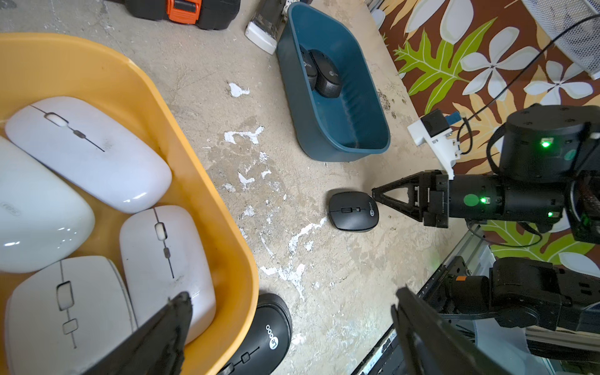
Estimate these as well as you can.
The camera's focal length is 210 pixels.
The black mice @ (x=353, y=206), relative to the gripper: left side or right side? Answer in JSON.
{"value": "right"}
Which vertical way does the arm shift, in its camera's picture, to aim straight at the yellow bin @ (x=48, y=64)? Answer in JSON.
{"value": "up"}
Tell me how far into the scene the yellow bin @ (x=48, y=64) sits, measured from the camera. Report lengths in cm. Answer in JSON.
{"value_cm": 15.5}
Is the gripper currently to the right of the blue bin @ (x=342, y=130), so that it must move left? Answer in JSON.
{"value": false}
How far is the white mice @ (x=59, y=129) from the end effector fingertips? Report lengths in cm. Answer in JSON.
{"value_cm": 21.3}
Along the gripper's pointing direction, would the blue bin @ (x=342, y=130) lie beyond a 70 centimetres advance? Answer in JSON.
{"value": false}
